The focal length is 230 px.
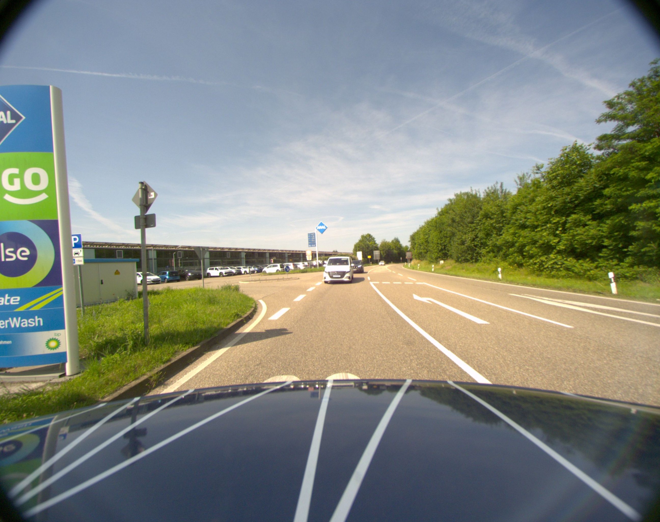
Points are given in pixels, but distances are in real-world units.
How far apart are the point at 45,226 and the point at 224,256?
4959 centimetres

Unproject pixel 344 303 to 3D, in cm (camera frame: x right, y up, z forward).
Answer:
(51, -155, 892)

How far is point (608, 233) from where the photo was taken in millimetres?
12786

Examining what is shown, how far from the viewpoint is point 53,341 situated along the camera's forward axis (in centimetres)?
299

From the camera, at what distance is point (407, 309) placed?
771 centimetres

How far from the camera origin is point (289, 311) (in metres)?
7.98

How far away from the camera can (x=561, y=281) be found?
523 inches

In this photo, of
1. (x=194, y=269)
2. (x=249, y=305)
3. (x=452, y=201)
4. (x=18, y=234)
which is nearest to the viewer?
(x=18, y=234)

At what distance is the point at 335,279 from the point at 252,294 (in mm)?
5173

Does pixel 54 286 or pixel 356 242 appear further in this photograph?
pixel 356 242

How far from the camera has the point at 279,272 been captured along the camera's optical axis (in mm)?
34018

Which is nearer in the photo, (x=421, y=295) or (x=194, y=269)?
(x=421, y=295)

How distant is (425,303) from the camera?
8.75 metres

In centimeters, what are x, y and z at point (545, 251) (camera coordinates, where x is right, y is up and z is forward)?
(1548, 86, 1671)

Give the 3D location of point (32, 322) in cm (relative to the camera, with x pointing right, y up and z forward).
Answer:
(-379, -75, 294)

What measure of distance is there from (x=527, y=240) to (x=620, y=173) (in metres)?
7.72

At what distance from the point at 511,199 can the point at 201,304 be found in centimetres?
2816

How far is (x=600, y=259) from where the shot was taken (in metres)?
13.9

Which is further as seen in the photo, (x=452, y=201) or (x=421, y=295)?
(x=452, y=201)

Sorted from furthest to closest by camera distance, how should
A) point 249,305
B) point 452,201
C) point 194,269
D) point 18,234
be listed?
point 194,269
point 452,201
point 249,305
point 18,234

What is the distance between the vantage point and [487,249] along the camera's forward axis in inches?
1012

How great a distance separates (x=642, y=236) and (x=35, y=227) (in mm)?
20300

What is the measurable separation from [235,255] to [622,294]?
49695 mm
